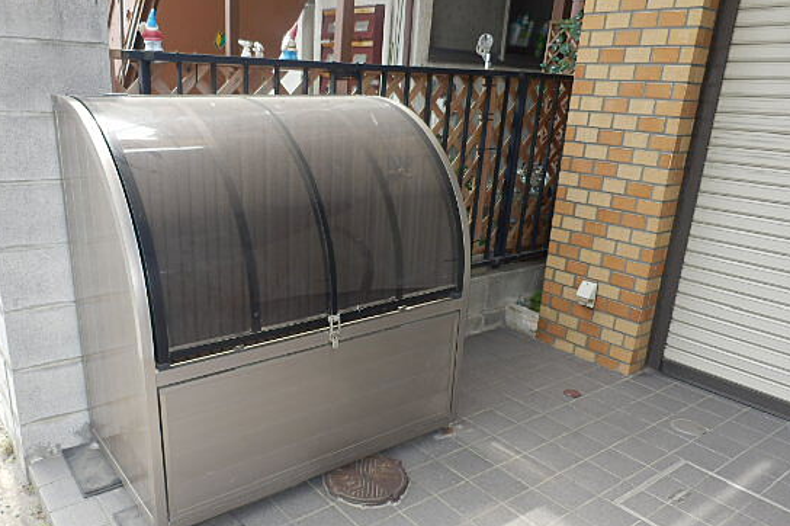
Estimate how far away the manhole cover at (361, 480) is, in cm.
218.5
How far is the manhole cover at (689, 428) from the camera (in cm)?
254.5
